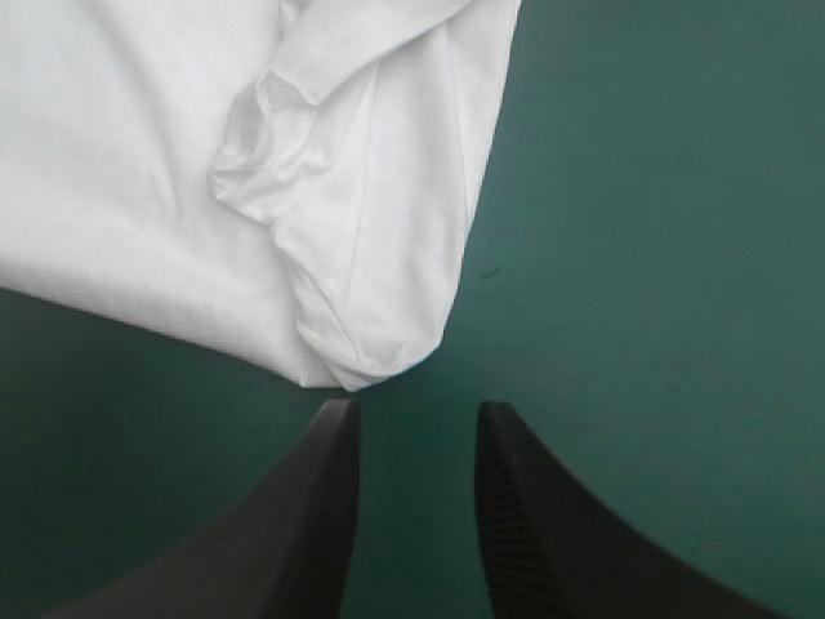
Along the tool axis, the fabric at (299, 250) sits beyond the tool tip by 0.138 m.
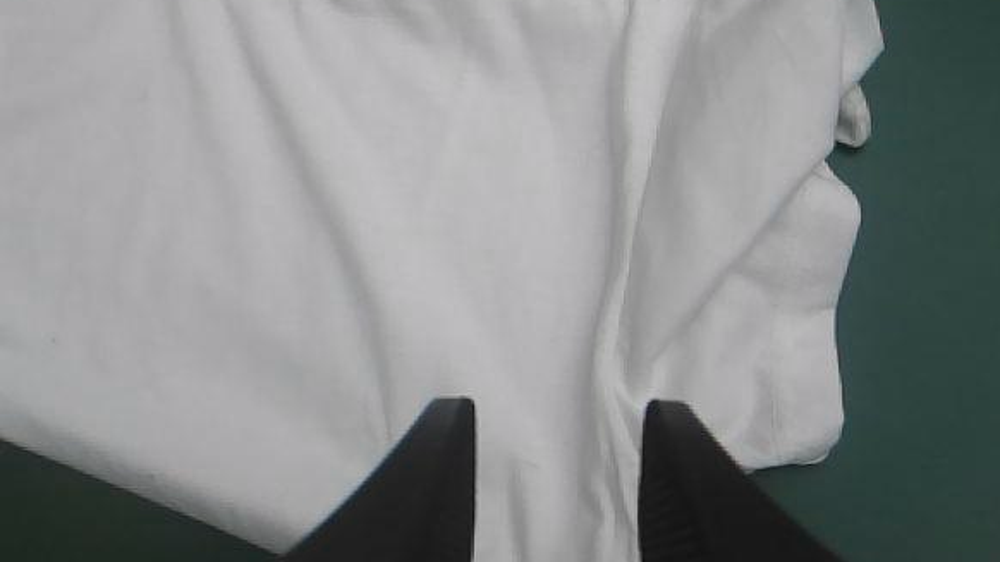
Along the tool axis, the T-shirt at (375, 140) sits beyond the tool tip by 0.240 m.
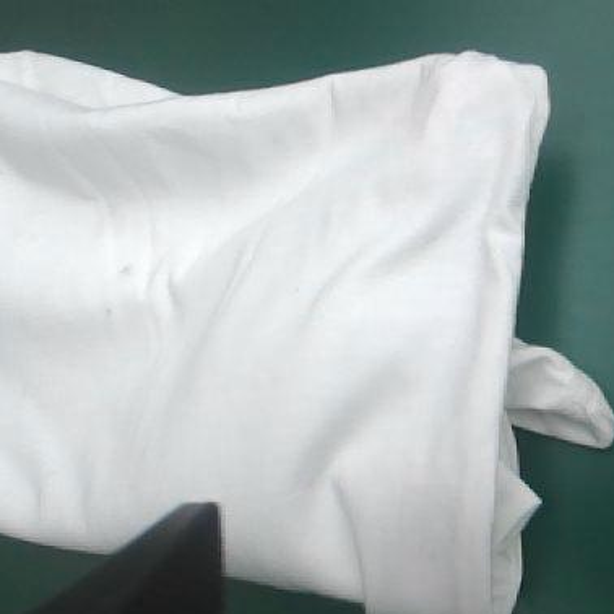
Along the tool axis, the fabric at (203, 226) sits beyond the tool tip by 0.174 m.
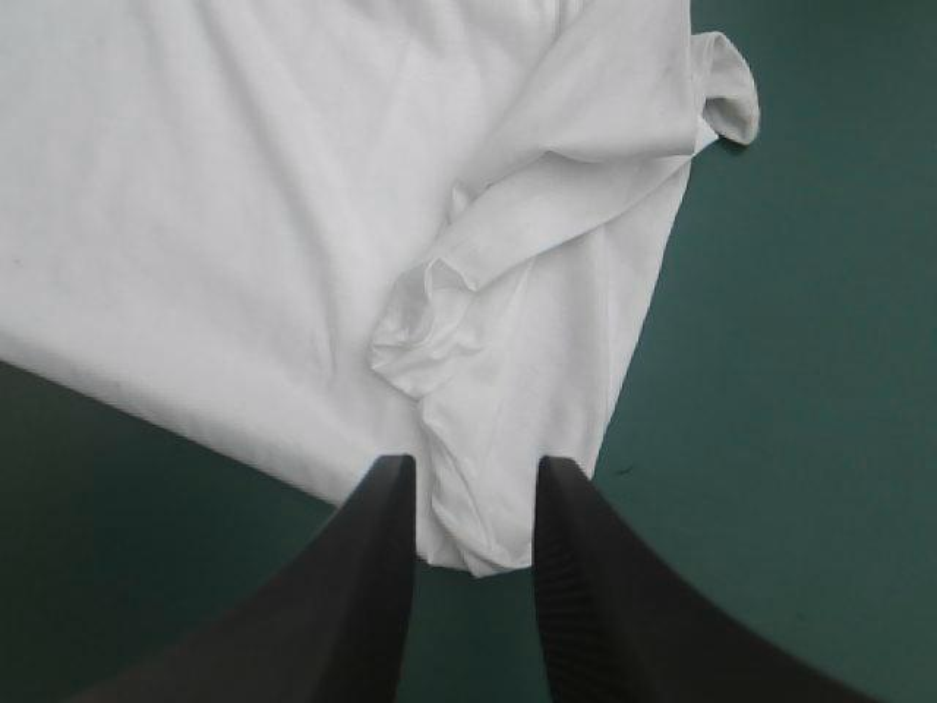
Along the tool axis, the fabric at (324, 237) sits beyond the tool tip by 0.209 m.
